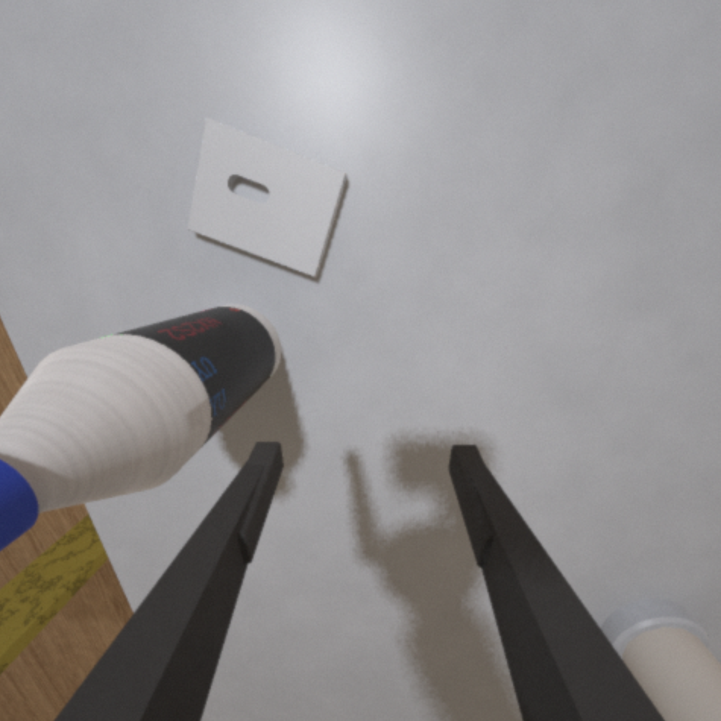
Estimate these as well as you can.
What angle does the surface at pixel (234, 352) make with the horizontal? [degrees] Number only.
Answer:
90
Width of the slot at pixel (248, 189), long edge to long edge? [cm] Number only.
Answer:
1
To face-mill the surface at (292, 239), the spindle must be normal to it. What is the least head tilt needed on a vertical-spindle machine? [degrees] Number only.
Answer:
0
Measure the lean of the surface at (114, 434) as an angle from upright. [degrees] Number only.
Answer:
30
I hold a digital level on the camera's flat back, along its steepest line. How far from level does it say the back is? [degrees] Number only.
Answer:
17
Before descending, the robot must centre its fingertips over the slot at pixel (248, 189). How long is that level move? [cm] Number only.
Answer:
15
